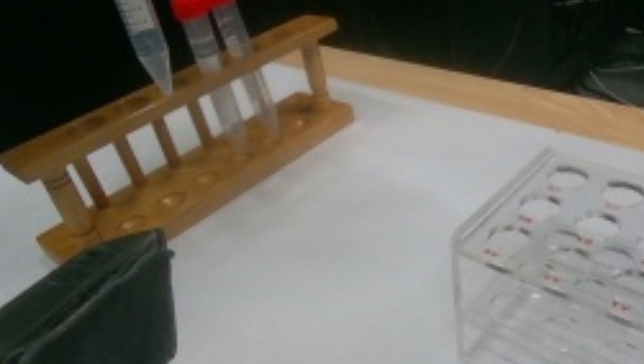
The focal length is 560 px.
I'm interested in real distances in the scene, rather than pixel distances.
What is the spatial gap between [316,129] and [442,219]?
14.7 centimetres

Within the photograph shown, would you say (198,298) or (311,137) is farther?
(311,137)

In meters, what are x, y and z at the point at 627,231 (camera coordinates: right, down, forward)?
(0.114, 0.018, 0.196)

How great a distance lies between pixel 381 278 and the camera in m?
0.304

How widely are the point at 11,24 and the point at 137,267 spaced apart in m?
1.081

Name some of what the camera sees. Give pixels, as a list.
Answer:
- clear plastic rack (624, 298)
- wooden rack (186, 137)

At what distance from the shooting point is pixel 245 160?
41.9 cm

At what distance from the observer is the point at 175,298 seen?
0.327 meters

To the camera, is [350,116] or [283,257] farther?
[350,116]

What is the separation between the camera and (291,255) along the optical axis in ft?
1.108

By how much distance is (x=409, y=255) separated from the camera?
1.034 feet

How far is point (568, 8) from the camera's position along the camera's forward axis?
1630 mm

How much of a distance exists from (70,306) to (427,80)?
52.7 cm

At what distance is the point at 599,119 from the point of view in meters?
0.436

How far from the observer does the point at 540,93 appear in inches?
19.39

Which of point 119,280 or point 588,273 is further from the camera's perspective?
point 588,273

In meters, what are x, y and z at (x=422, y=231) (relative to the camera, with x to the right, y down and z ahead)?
(0.061, 0.030, 0.330)

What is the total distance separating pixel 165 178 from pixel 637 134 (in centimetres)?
35.5
